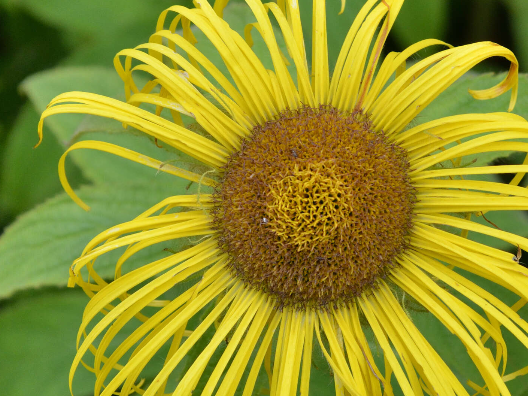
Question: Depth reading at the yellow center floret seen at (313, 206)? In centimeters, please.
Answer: 15.6

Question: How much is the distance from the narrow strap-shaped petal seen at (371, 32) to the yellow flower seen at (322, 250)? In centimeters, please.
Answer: 3.4

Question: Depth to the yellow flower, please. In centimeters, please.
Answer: 15.7

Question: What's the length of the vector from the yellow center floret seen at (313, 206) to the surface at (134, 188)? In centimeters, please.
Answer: 3.6

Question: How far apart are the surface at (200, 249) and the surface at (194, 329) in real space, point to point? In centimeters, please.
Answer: 1.3

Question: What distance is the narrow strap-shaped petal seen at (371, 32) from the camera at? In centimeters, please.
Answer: 15.2

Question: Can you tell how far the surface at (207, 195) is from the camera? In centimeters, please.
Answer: 16.1

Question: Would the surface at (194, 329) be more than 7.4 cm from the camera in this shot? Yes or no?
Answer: Yes

